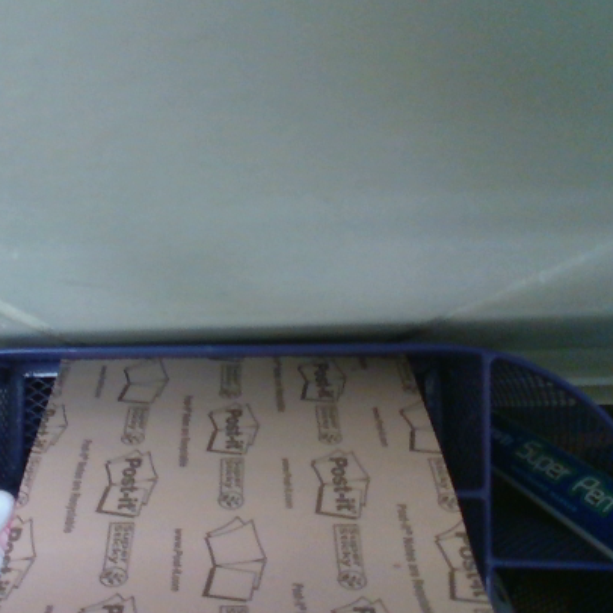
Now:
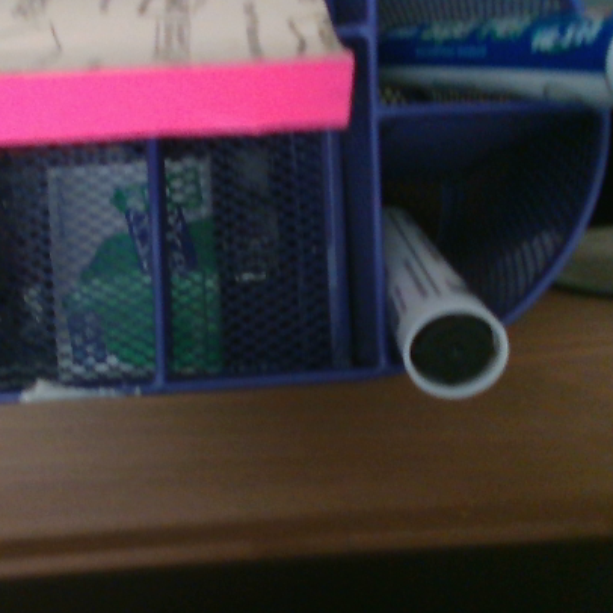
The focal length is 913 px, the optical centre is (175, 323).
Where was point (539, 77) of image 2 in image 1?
out of view
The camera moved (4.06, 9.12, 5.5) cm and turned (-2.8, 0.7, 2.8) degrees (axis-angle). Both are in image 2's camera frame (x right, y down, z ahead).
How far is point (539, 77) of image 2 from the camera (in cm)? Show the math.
In image 1: out of view, so can't triangulate
Depth ≈ 18.2 cm
